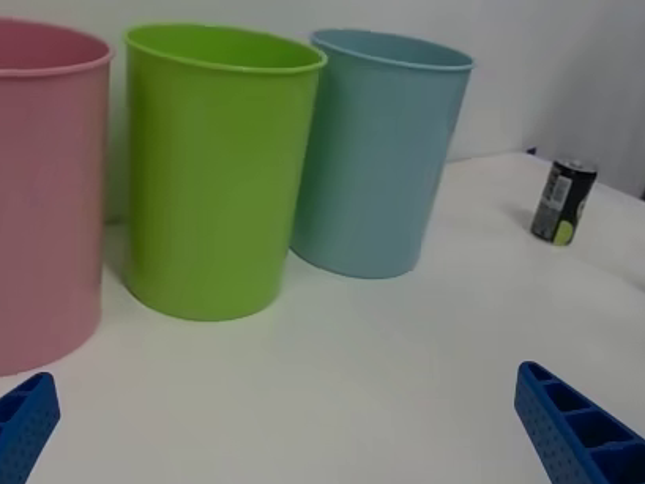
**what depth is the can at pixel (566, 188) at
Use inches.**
The camera is 28.3 inches from the can at pixel (566, 188).

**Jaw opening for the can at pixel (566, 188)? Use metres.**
0.048 metres wide.

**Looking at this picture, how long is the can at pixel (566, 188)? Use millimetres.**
Estimated 101 millimetres.

